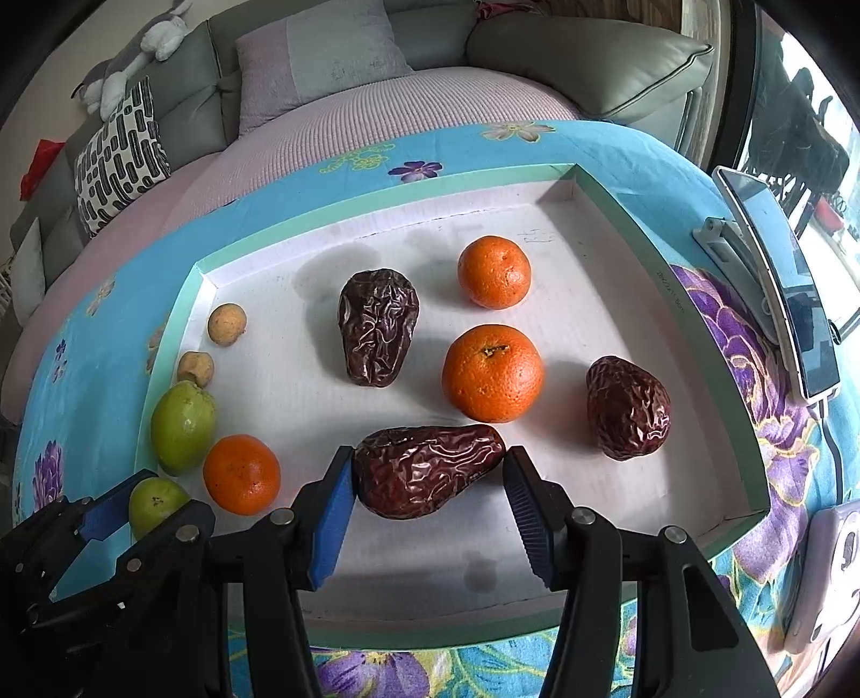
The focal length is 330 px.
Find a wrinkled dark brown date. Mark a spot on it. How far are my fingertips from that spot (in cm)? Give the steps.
Where the fingertips would meet: at (430, 459), depth ≈ 12.9 cm
Wrinkled dark brown date: at (407, 471), depth ≈ 10.2 cm
Forward = object depth - fingertip depth = 10.2 - 12.9 = -2.7 cm
Right of the fingertips ≈ -0.8 cm
Down from the fingertips ≈ -0.4 cm
Straight-line distance = √(forward² + right² + down²) = √((-2.7)² + (-0.8)² + (-0.4)²) = 2.8 cm
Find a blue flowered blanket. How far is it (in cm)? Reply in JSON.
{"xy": [655, 190], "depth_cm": 19.8}
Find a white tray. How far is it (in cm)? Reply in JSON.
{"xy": [446, 577], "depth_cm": 10.8}
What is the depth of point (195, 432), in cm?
13.1
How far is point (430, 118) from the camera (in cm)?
33.8
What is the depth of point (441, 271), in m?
0.18
